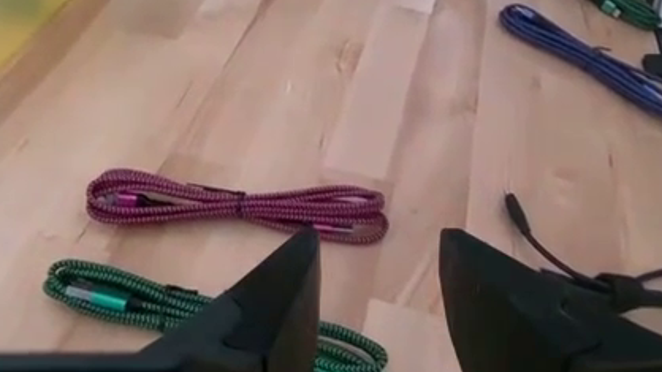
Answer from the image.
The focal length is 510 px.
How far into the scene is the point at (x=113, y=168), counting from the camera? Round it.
about 30 cm

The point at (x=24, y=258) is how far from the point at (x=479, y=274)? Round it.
about 26 cm

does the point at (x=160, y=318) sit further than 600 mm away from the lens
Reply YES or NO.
NO

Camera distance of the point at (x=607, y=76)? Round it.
about 38 cm

